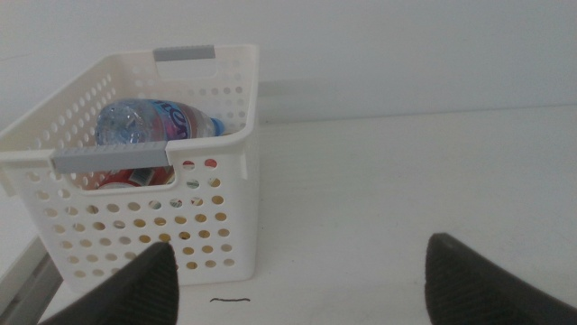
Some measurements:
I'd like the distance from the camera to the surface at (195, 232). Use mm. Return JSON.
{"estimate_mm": 310}
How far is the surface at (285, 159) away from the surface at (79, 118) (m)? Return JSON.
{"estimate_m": 0.243}
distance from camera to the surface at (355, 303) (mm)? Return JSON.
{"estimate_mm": 320}
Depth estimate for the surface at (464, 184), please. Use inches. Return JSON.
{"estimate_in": 18.0}
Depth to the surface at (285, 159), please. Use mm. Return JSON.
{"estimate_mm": 537}
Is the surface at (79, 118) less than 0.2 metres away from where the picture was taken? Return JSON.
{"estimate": false}
